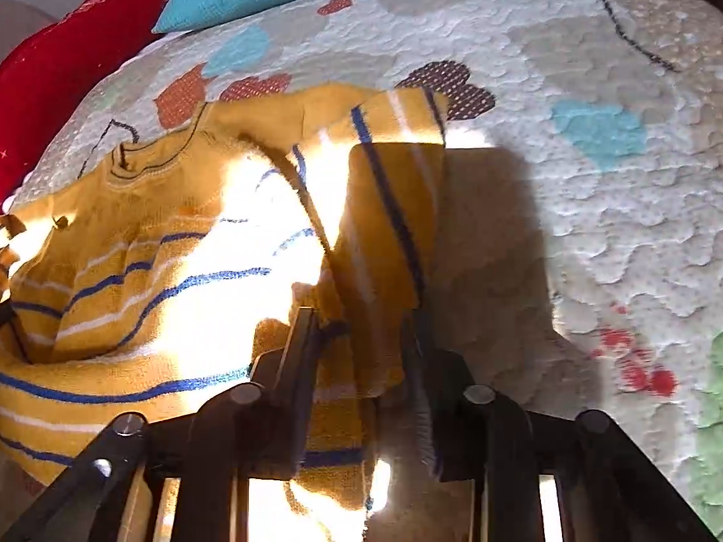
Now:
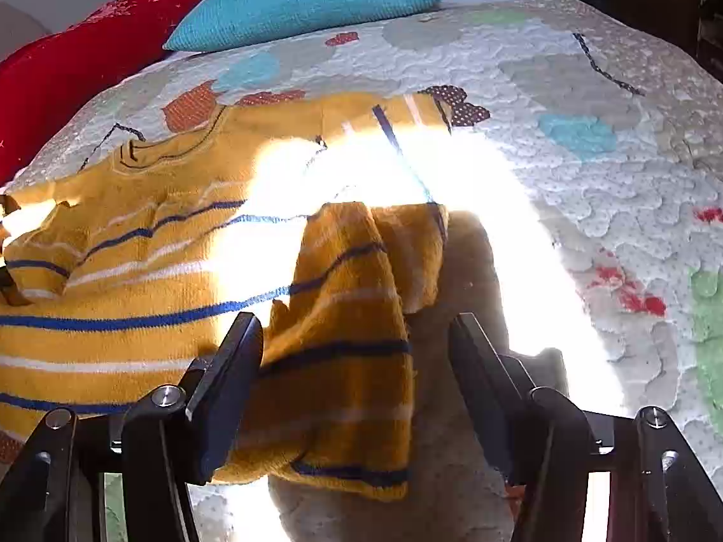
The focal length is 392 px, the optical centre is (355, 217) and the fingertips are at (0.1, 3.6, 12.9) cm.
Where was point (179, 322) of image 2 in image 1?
[150, 397]
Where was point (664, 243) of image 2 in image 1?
[689, 293]
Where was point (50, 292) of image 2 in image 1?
[47, 339]
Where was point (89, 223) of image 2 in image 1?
[76, 257]
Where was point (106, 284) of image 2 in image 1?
[90, 339]
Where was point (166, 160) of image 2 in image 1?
[150, 172]
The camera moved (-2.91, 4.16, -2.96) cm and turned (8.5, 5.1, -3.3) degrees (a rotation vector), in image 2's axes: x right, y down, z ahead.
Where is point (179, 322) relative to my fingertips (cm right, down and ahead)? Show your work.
In image 1: (150, 397)
Lens distortion: too large to triangulate
Estimated depth ≈ 13.8 cm
Right of the camera ≈ -6.8 cm
Down from the camera ≈ 4.1 cm
Offset = (right, down, depth) − fingertips = (-6.8, 4.1, 13.8) − (0.1, 3.6, 12.9) = (-6.9, 0.5, 0.9) cm
Between the fingers? no
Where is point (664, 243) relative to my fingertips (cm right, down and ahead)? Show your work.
In image 1: (689, 293)
Lens distortion: too large to triangulate
Estimated depth ≈ 14.6 cm
Right of the camera ≈ 15.0 cm
Down from the camera ≈ 1.3 cm
Offset = (right, down, depth) − fingertips = (15.0, 1.3, 14.6) − (0.1, 3.6, 12.9) = (14.9, -2.3, 1.7) cm
Between the fingers? no
